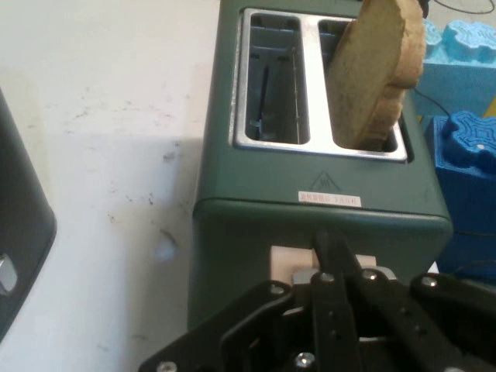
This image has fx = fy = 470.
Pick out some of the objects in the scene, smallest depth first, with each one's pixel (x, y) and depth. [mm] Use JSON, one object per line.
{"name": "green toaster", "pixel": [273, 172], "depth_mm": 235}
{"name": "bread slice", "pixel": [379, 56], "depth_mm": 270}
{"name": "blue toy block", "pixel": [462, 146], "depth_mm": 824}
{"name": "blue toy block", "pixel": [459, 74], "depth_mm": 1076}

